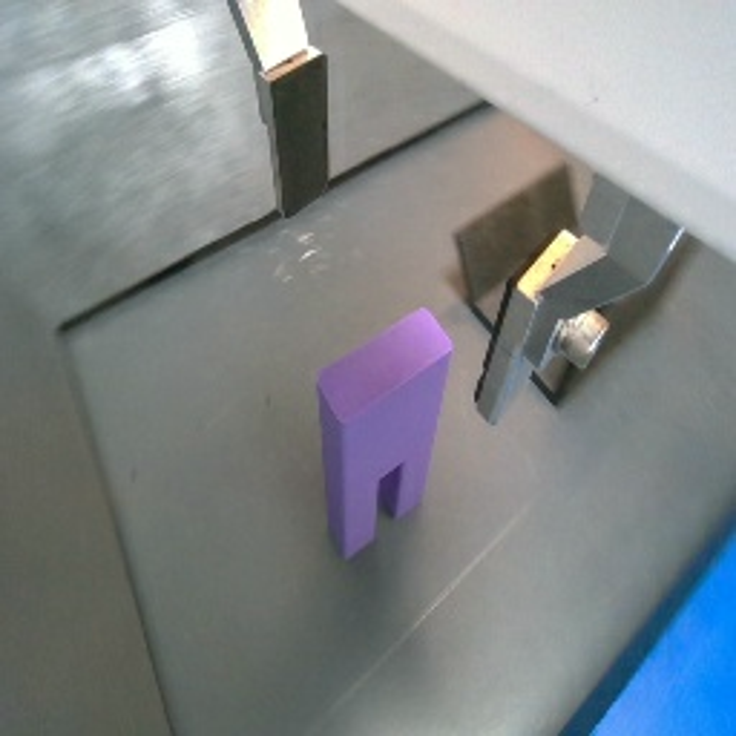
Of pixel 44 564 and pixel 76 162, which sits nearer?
pixel 44 564

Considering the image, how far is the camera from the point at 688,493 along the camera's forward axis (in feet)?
0.853

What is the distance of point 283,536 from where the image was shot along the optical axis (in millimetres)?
245

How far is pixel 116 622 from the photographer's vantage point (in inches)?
8.18

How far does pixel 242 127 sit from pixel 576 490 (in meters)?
0.303

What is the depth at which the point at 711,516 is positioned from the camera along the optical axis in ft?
0.831

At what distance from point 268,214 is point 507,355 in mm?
283

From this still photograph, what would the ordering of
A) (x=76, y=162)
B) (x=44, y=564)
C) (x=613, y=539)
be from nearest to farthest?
(x=44, y=564), (x=613, y=539), (x=76, y=162)

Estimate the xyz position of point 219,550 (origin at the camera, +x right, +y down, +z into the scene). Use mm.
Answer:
(-75, 72, 241)

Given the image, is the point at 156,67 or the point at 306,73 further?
the point at 156,67

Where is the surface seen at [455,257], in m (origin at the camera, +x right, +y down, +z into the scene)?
(0.075, -0.067, 0.351)

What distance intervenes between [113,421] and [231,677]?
142mm

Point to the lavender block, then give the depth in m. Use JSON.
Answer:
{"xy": [386, 426], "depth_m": 0.182}

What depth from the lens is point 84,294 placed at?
31.0 centimetres

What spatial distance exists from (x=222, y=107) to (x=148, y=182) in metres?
0.071

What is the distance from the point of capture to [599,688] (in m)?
0.205

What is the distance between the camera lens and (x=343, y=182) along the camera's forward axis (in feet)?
1.291

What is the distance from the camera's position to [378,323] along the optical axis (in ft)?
1.044
